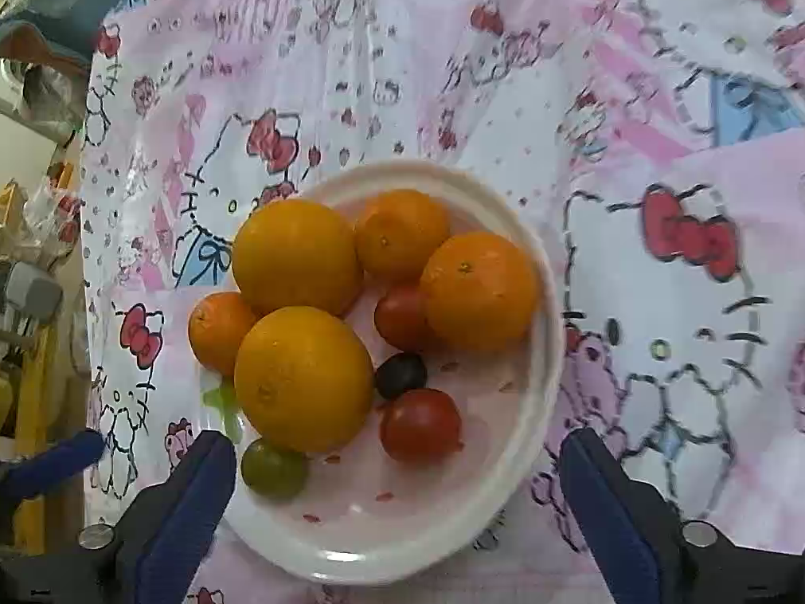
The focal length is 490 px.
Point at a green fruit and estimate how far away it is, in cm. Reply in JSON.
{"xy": [277, 472], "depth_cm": 21.3}
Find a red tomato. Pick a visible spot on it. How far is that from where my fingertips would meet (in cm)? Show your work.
Where the fingertips would meet: pixel (401, 442), depth ≈ 12.9 cm
Red tomato: pixel (423, 421), depth ≈ 18.6 cm
Ahead = object depth - fingertip depth = 18.6 - 12.9 = 5.7 cm
Right of the fingertips ≈ 0.9 cm
Down from the fingertips ≈ 0.8 cm
Distance = sqrt(ahead^2 + right^2 + down^2) = sqrt(5.7^2 + 0.9^2 + 0.8^2) = 5.8 cm
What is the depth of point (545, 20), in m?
0.229
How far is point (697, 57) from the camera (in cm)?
17.5
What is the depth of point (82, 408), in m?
1.304
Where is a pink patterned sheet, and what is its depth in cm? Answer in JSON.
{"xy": [736, 37], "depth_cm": 16.5}
